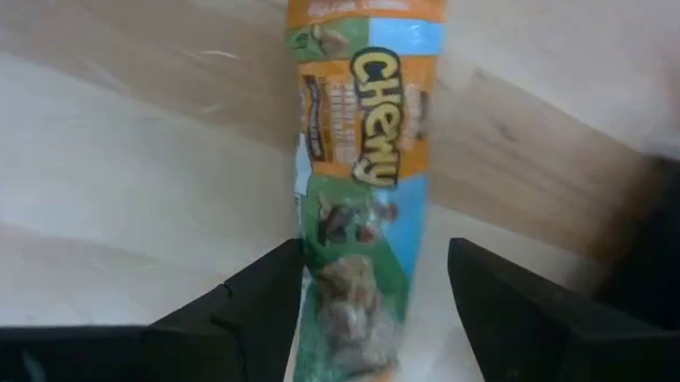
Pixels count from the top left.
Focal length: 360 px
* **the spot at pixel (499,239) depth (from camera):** 128 millimetres
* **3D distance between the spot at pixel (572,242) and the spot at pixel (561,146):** 41 millimetres
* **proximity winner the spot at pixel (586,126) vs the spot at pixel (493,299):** The spot at pixel (493,299)
